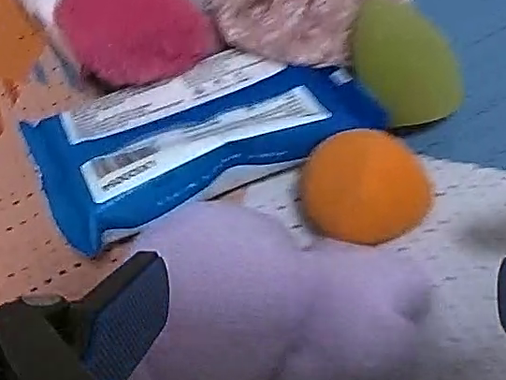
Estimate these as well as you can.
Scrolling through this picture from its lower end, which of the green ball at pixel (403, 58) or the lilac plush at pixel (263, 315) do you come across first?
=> The lilac plush
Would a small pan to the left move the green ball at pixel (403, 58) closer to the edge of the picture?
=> Yes
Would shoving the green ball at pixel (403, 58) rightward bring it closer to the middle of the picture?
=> No
